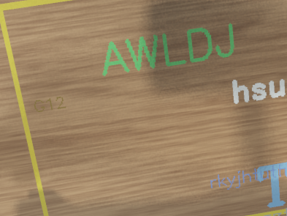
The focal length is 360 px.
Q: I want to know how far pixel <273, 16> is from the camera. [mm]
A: About 165 millimeters.
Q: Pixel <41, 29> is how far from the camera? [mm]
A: About 157 millimeters.
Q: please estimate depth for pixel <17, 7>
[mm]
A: About 154 millimeters.
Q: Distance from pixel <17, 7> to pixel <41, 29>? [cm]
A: About 1.4 centimeters.
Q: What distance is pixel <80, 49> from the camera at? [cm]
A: About 16.2 centimeters.
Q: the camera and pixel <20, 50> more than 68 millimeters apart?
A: Yes.
